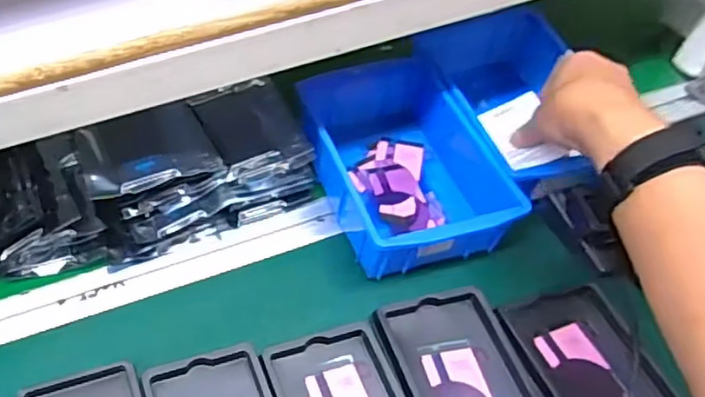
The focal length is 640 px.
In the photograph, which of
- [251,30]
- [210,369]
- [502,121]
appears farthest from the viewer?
[502,121]

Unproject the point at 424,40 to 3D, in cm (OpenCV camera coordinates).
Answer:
(6.2, -15.2, 67.6)

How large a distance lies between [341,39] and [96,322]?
0.300 m

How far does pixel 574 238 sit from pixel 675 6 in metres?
0.410

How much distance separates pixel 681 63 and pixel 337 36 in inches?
18.55

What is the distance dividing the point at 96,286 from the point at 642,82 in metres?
0.621

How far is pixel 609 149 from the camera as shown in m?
0.479

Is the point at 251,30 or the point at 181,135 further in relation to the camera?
the point at 181,135

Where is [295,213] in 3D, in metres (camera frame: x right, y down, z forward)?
(-0.057, 0.015, 0.608)

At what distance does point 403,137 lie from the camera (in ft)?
2.193

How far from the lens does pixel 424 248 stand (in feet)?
1.837

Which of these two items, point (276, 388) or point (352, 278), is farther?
point (352, 278)

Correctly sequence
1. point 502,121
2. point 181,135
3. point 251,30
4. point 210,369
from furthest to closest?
1. point 502,121
2. point 181,135
3. point 210,369
4. point 251,30

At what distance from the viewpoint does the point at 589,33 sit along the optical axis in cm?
89.9

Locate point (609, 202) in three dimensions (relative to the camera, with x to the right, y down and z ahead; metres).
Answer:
(0.163, 0.005, 0.483)

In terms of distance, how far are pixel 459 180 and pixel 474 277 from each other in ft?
0.335

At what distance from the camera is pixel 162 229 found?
0.513 m

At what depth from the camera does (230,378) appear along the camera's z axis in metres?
0.486

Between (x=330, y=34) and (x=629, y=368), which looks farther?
(x=629, y=368)

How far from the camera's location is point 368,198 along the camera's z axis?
2.006ft

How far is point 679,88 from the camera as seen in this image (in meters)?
0.785

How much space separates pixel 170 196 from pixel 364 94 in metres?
0.236

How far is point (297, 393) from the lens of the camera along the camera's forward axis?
1.618 feet
